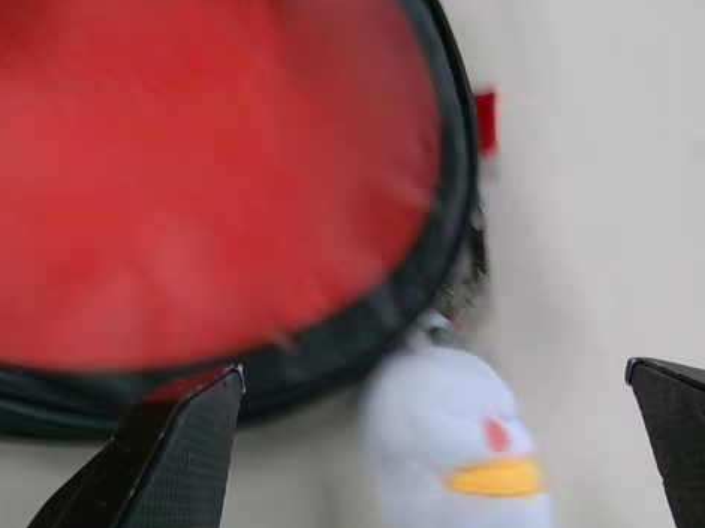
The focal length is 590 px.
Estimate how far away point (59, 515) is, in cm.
6.2
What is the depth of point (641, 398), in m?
0.102
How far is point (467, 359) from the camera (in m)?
0.183
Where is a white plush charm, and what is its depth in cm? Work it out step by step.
Position in the image: (449, 447)
Endpoints: (382, 509), (537, 460)
Size in pixels = √((537 - 382)² + (509 - 460)²) = 163 px
Physical size ≈ 4.8 cm
Distance = focal length × physical size / size in pixels = 590 × 4.8 / 163 = 17.4 cm
